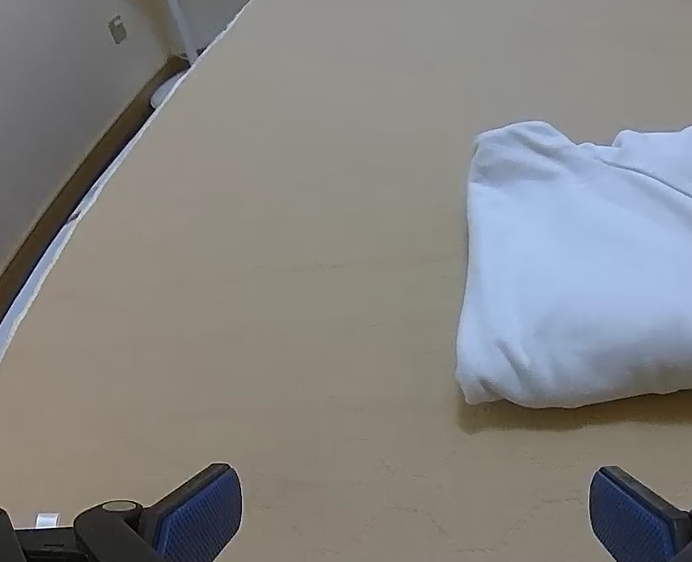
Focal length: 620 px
the point at (589, 373) depth (cm)	34.1
the point at (452, 407) depth (from camera) (cm)	37.7
depth at the point at (55, 15) (cm)	176.9
depth at the point at (487, 315) (cm)	39.2
lens-to-point at (472, 331) distance (cm)	38.8
the point at (314, 410) camera range (cm)	40.5
distance the point at (452, 407) to the point at (589, 373) (cm)	8.8
